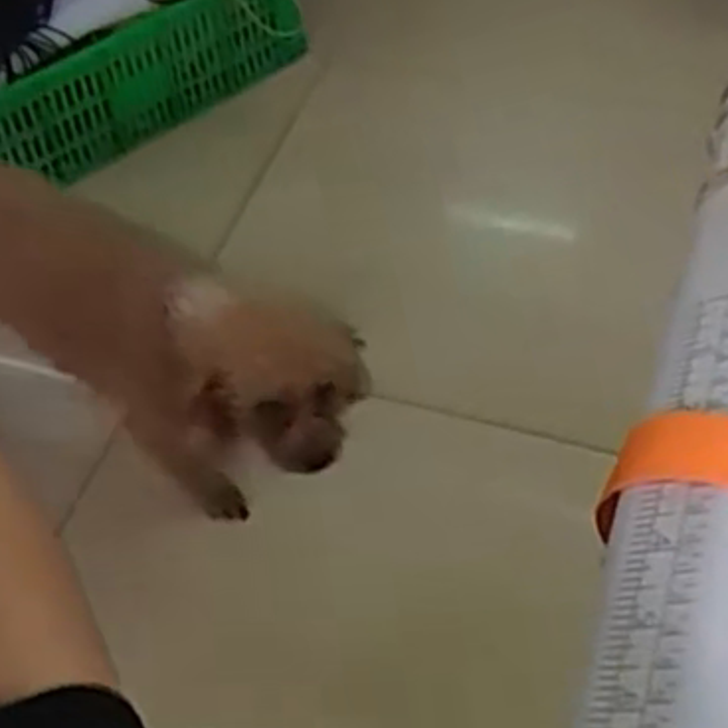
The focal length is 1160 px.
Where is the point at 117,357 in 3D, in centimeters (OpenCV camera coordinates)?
(-26.6, -0.8, 124.3)

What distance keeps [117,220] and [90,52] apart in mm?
480

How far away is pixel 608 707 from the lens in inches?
12.73

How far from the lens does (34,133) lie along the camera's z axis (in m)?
1.572

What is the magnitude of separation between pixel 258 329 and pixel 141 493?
35.1 centimetres

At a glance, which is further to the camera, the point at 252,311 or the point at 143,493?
the point at 143,493

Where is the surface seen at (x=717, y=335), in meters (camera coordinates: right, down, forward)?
(0.117, -0.010, 0.395)

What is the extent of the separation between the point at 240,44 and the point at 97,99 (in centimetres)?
23.3

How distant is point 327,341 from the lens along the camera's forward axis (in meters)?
1.028

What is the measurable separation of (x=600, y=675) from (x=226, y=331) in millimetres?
730

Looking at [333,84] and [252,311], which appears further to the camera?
[333,84]

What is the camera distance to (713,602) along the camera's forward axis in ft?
1.067

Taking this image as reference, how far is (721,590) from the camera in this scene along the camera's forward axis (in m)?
0.327

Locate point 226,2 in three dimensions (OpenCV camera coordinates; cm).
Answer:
(-19.8, -51.9, 164.2)

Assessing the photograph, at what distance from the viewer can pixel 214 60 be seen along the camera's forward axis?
5.513 feet

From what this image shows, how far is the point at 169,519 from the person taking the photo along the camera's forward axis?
130.3 cm

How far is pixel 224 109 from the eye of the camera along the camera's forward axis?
170.4 cm

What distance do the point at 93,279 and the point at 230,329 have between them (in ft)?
0.915

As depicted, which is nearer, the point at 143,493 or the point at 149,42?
the point at 143,493

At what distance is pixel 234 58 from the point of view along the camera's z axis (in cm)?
171.0

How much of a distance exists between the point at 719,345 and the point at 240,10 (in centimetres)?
139.0

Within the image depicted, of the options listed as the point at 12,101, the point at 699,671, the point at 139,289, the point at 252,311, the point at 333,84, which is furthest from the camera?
the point at 333,84

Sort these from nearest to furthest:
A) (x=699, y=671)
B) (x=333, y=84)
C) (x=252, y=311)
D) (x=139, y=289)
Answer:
(x=699, y=671) → (x=252, y=311) → (x=139, y=289) → (x=333, y=84)
